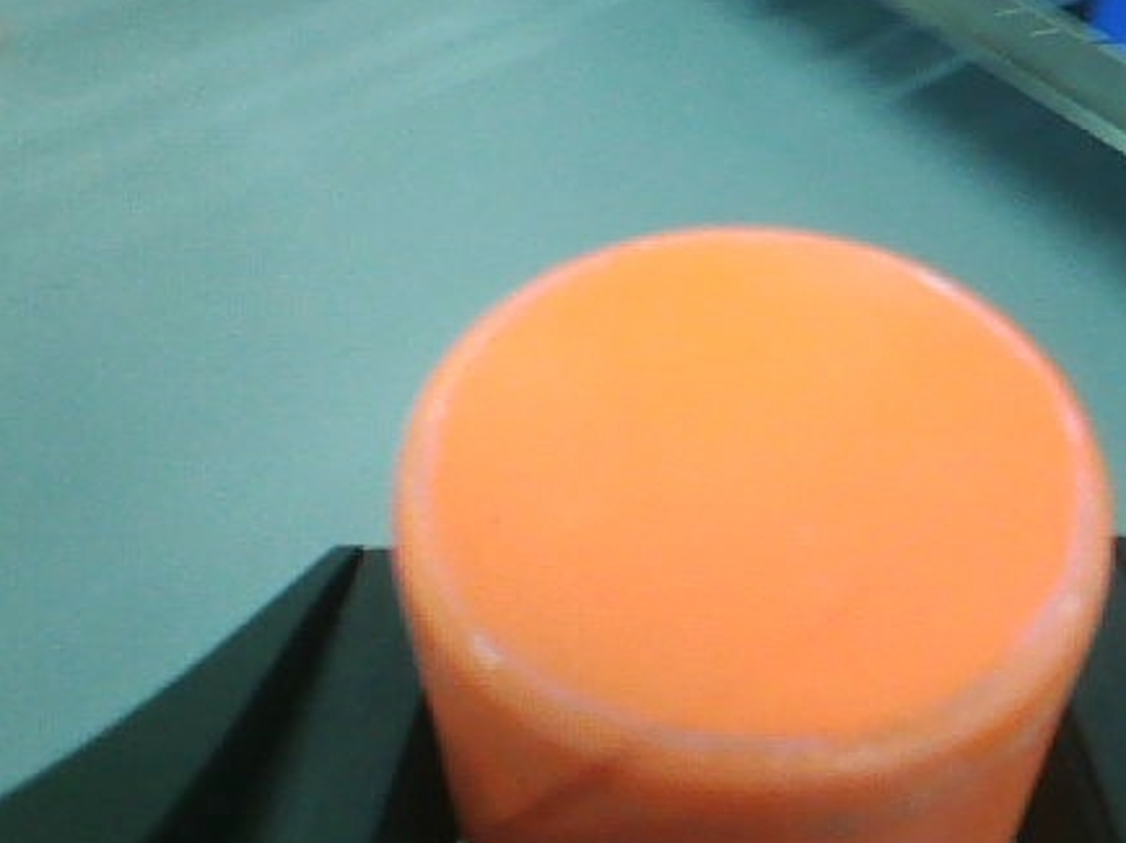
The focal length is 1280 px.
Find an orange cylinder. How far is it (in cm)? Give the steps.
Location: (751, 553)
Edge pixels: (400, 583), (1109, 583)
Apparent size = 1109 - 400 = 709 px
True size ≈ 4.9 cm
Depth = focal length * true size / apparent size = 1280 * 4.9 / 709 = 8.8 cm
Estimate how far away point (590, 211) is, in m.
1.788
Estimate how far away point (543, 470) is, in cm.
9.4
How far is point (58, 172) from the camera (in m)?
1.901
